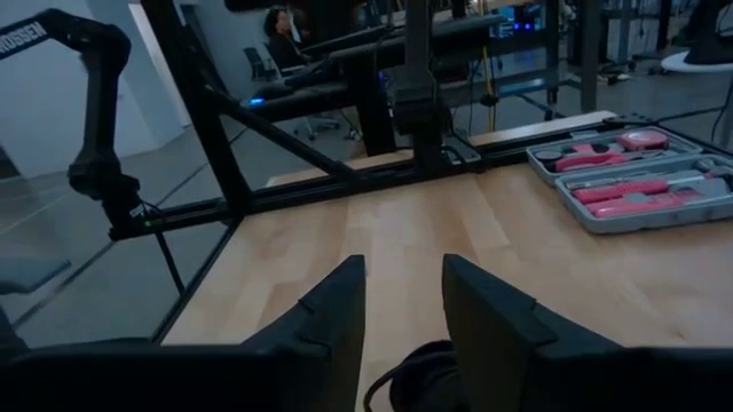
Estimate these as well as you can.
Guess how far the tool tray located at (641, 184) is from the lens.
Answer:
The tool tray located at (641, 184) sits about 461 mm away.
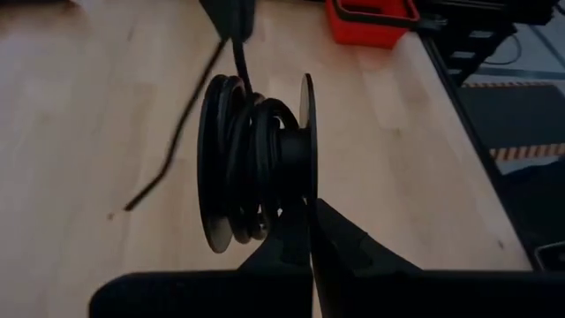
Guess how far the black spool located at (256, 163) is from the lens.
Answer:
The black spool located at (256, 163) sits about 106 mm away.
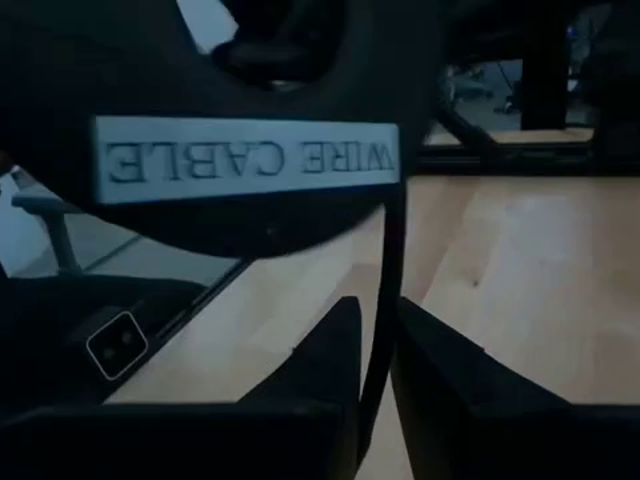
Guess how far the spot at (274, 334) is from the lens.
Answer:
The spot at (274, 334) sits about 372 mm away.
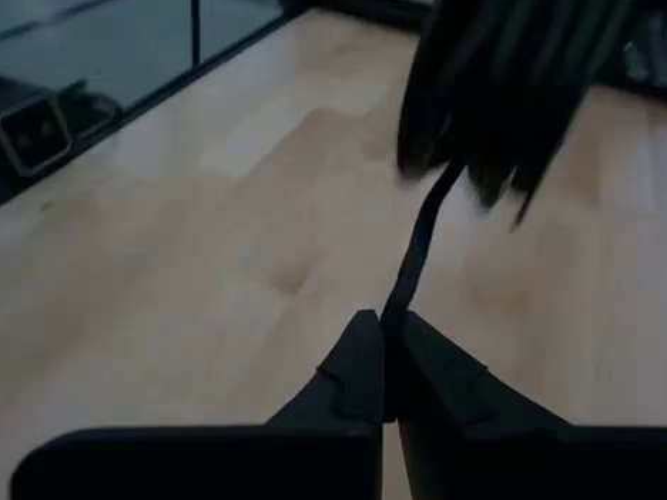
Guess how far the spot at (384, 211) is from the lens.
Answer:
The spot at (384, 211) sits about 333 mm away.
